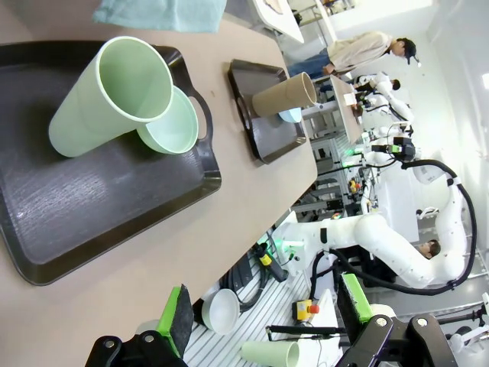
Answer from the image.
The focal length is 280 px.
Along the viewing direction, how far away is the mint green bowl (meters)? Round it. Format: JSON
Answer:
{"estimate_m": 0.43}
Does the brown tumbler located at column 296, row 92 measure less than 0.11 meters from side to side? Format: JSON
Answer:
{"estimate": true}
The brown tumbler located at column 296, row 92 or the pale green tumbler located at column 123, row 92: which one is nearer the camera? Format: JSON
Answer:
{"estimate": "pale green tumbler"}
